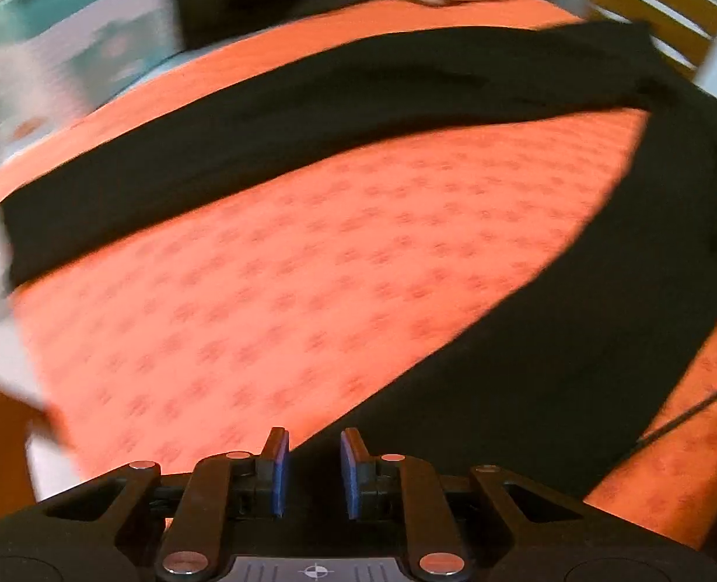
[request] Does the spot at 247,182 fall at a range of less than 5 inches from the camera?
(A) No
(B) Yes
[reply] A
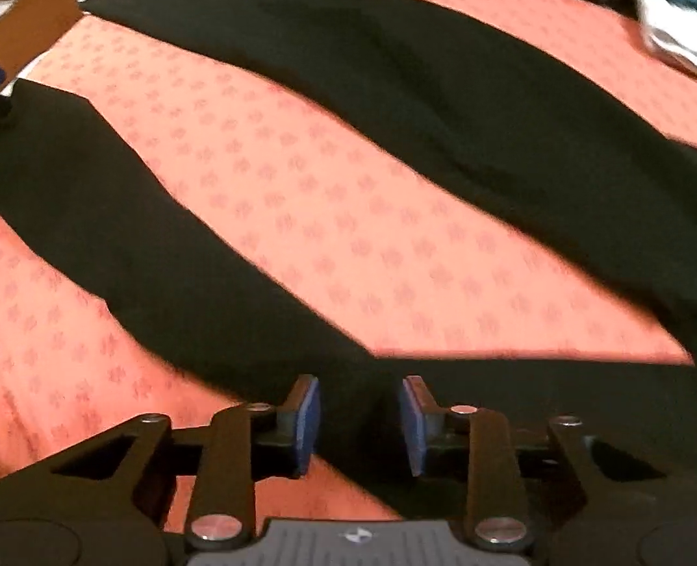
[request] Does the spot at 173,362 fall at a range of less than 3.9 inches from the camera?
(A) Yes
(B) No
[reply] B
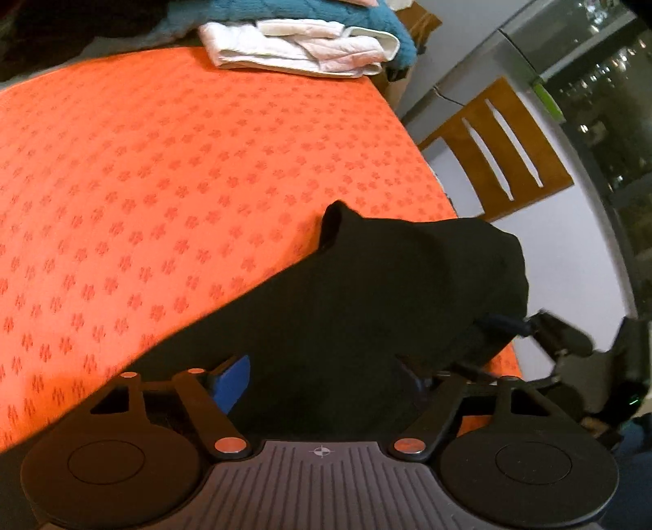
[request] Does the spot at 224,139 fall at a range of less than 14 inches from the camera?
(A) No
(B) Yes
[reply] B
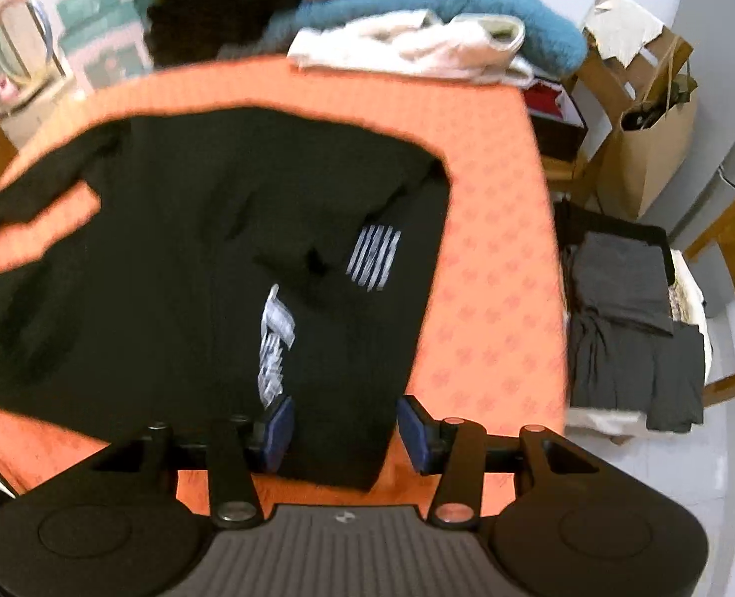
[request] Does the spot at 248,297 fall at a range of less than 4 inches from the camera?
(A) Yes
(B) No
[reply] B
